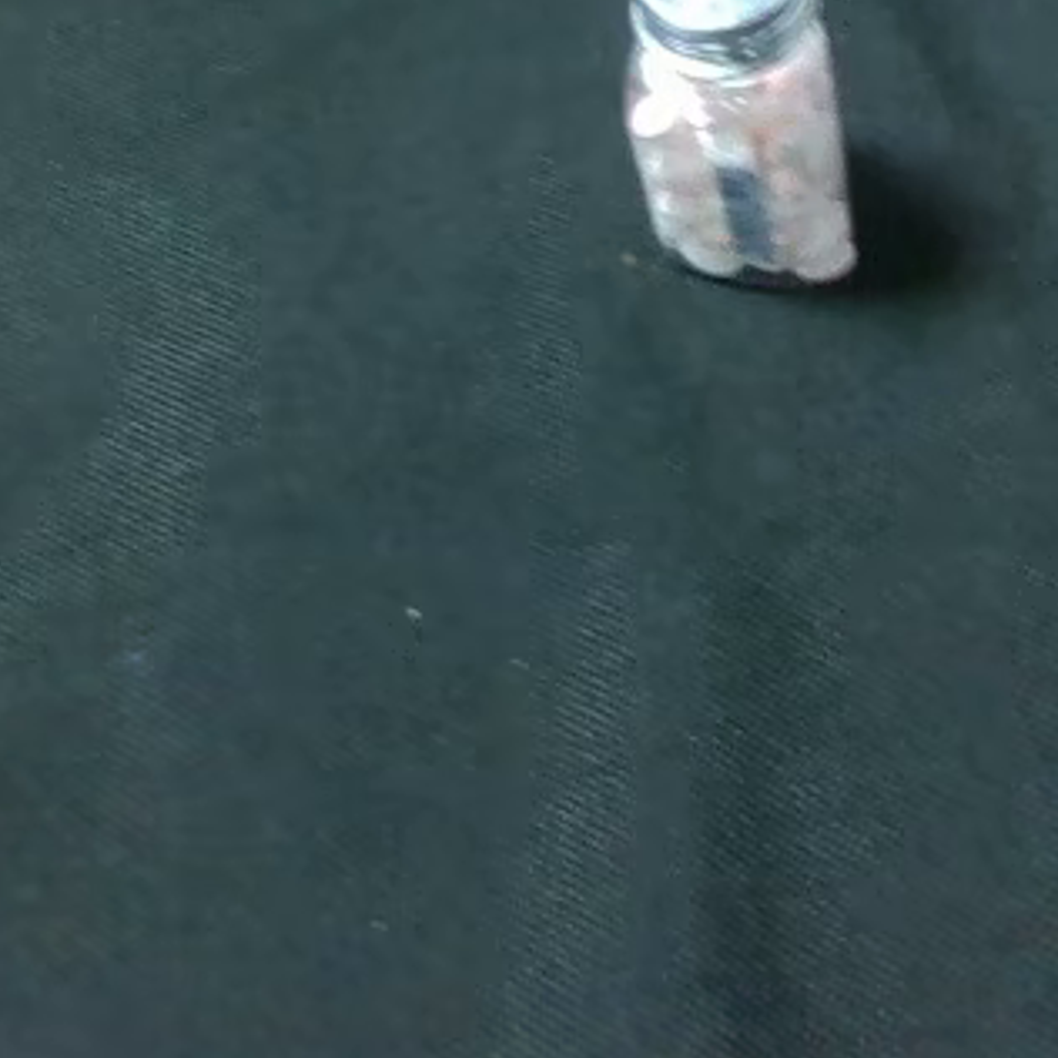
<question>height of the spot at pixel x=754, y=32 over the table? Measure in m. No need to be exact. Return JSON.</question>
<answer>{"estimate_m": 0.08}</answer>
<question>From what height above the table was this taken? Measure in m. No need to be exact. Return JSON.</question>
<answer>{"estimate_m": 0.36}</answer>
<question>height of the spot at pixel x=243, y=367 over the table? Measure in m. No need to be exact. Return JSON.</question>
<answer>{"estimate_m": 0.00}</answer>
